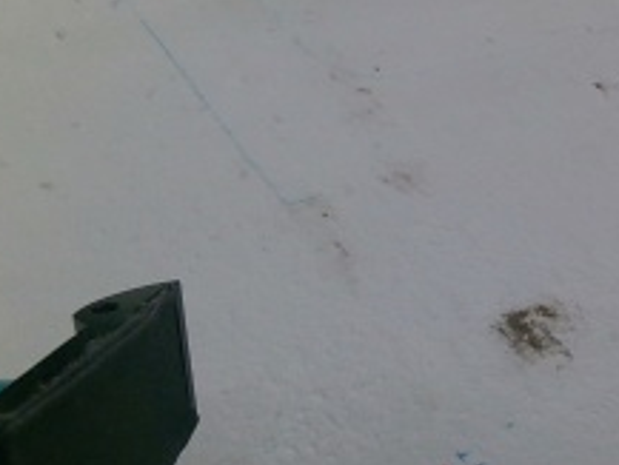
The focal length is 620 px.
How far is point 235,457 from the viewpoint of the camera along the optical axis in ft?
0.49

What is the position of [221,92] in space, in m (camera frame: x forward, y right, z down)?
(0.253, -0.032, -0.054)

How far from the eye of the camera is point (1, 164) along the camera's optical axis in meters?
0.22

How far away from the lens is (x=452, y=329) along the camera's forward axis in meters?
0.18

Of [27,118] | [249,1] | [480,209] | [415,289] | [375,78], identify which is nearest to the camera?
[415,289]

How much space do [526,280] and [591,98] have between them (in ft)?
0.42

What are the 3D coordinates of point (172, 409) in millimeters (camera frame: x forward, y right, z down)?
(92, -19, 25)

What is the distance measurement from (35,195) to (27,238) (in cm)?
1.8

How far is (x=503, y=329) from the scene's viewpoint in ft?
0.58

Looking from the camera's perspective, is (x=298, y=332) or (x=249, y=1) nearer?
(x=298, y=332)

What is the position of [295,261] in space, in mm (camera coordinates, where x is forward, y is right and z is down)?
(194, -3, 9)

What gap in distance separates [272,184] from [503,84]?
0.12 m

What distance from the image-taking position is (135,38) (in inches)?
10.91

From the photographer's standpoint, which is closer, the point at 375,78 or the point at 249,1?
the point at 375,78

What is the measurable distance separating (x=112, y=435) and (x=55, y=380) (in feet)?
0.04

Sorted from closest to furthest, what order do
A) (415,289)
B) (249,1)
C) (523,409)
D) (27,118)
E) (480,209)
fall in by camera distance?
(523,409)
(415,289)
(480,209)
(27,118)
(249,1)

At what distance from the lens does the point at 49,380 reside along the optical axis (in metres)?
0.07

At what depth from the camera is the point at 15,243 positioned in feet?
0.64

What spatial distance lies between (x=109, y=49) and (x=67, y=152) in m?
0.07

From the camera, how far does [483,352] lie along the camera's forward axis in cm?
17.2

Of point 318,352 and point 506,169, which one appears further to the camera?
point 506,169

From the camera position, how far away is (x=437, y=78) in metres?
0.27

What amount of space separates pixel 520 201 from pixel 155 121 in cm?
13.5
